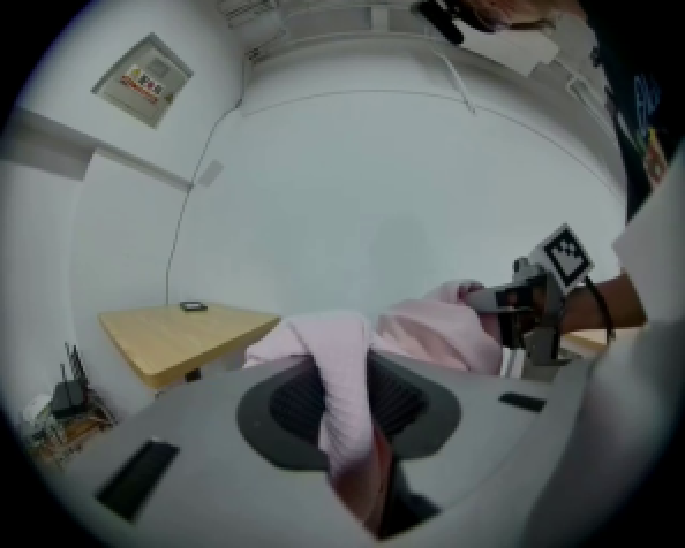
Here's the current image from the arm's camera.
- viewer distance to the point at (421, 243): 65.7 centimeters
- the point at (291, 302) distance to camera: 73.8 centimeters
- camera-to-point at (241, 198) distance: 77.6 centimeters
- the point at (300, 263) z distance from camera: 73.2 centimeters
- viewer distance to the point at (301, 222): 73.1 centimeters
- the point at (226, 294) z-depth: 78.4 centimeters
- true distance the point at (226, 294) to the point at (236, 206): 50.8 centimeters
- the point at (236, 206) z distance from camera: 78.0 centimeters
